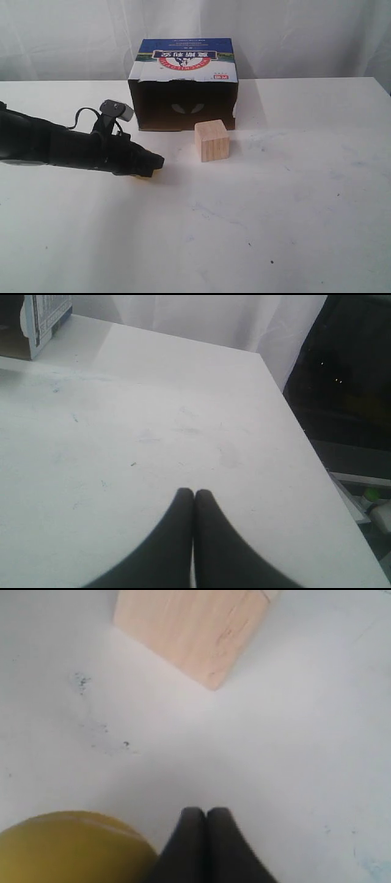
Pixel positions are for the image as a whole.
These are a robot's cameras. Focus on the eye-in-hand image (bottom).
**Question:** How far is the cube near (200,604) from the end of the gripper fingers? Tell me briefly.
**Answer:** Something like 10.0 centimeters.

